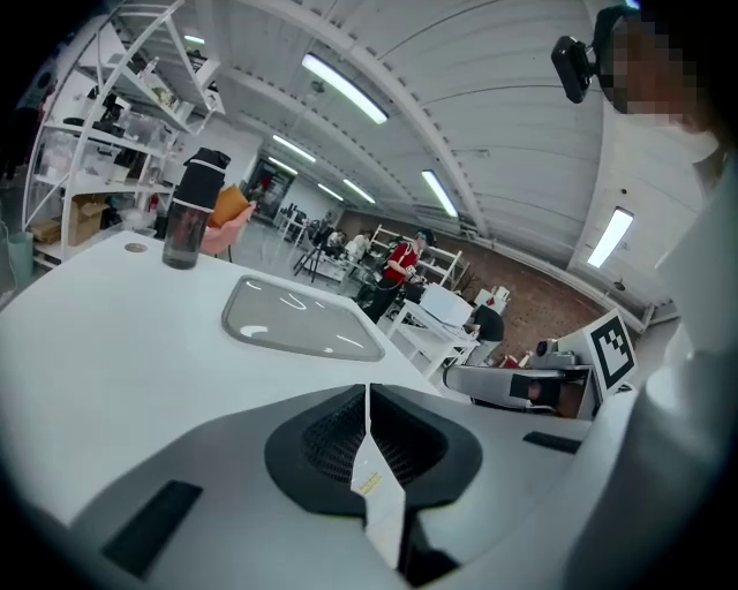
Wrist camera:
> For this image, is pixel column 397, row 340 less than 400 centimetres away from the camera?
Yes.
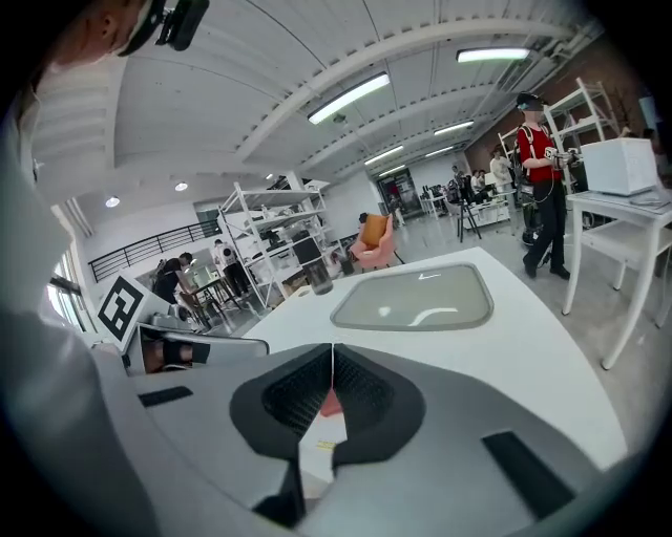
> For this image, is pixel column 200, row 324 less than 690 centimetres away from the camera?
Yes.
